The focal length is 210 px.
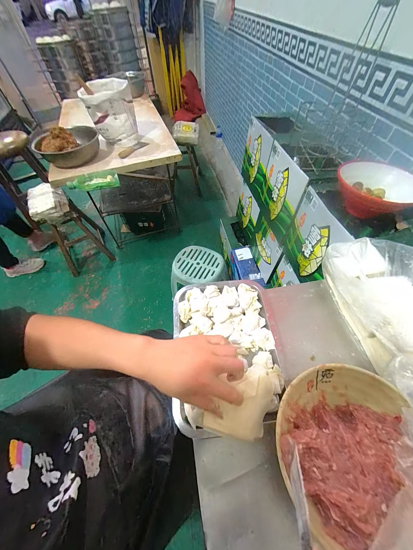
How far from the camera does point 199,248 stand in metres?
1.18

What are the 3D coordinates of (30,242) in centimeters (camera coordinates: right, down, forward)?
(-135.2, -25.0, 159.2)

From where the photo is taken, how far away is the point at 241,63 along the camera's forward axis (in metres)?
1.34

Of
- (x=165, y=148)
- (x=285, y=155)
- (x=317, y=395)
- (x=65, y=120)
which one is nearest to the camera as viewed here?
(x=317, y=395)

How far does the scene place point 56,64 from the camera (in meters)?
1.54

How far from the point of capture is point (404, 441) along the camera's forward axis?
0.813 feet

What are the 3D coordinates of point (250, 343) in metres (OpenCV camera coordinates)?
(0.076, 0.119, 0.360)

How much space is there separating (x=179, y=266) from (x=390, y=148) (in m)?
0.89

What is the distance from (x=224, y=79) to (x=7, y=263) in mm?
2204

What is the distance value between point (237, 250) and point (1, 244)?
146.1 centimetres

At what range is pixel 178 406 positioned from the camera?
315mm

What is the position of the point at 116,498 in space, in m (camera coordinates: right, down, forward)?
(-0.128, 0.317, 0.293)

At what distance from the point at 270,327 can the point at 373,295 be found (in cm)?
15.9

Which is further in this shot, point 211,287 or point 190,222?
point 190,222

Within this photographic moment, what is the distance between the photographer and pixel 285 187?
713 millimetres

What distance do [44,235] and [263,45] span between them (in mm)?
1803

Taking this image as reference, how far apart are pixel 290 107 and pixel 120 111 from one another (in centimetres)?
83.7

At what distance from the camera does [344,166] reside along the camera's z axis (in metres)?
0.52

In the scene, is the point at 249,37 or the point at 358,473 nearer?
the point at 358,473

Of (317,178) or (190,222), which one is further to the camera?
(190,222)

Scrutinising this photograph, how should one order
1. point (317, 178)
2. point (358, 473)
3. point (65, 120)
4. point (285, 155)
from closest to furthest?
point (358, 473) → point (317, 178) → point (285, 155) → point (65, 120)

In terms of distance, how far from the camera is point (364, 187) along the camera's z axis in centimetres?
53.3

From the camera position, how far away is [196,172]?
2172 millimetres
